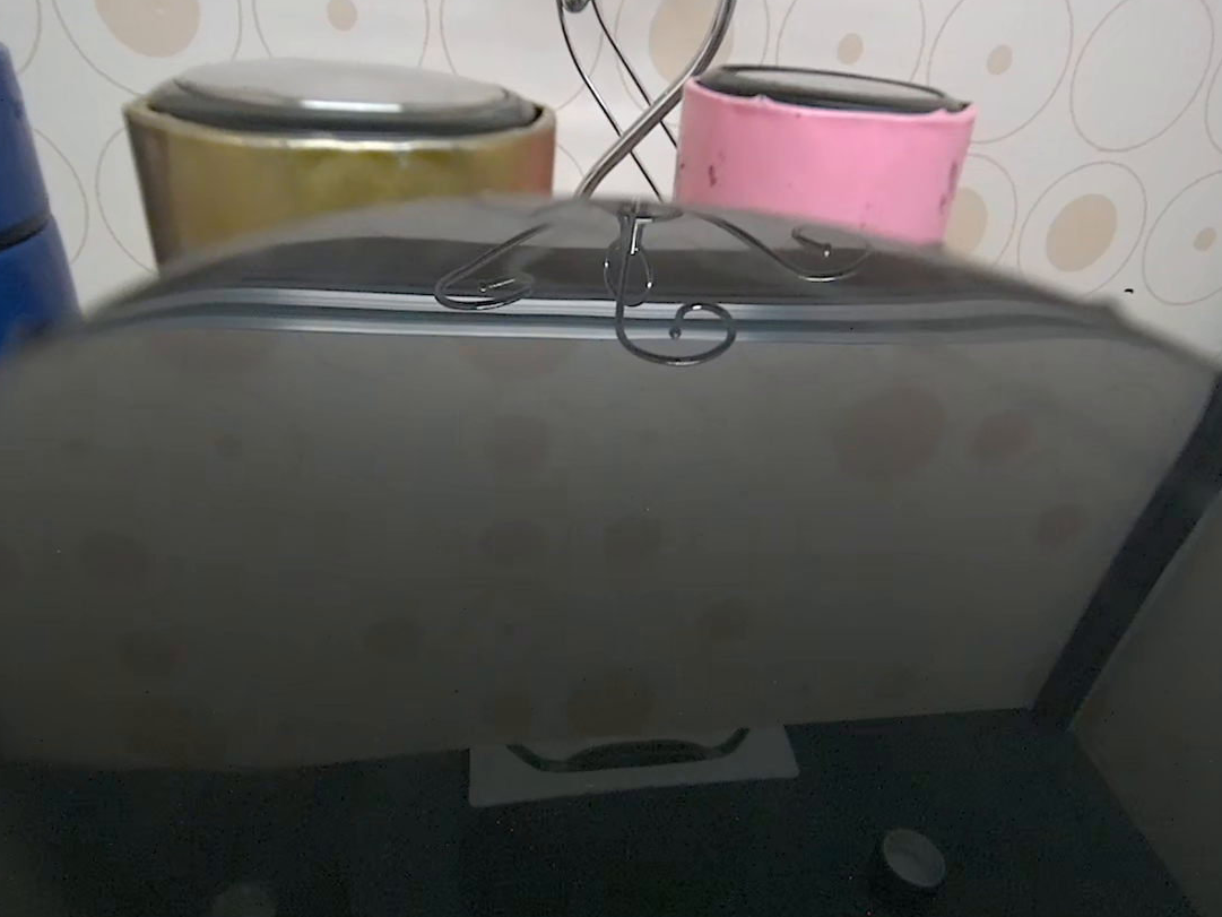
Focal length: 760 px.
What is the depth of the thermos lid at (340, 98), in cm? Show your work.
Actual span ≈ 5.3 cm
Opposite edges: (159, 89), (538, 109)
Span in pixels = √((538 - 159)² + (109 - 89)²) = 380 px
Distance = focal length × actual span / span in pixels = 760 × 5.3 / 380 = 10.6 cm
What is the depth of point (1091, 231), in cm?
59.8
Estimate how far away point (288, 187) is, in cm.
9.4
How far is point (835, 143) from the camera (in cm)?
14.4
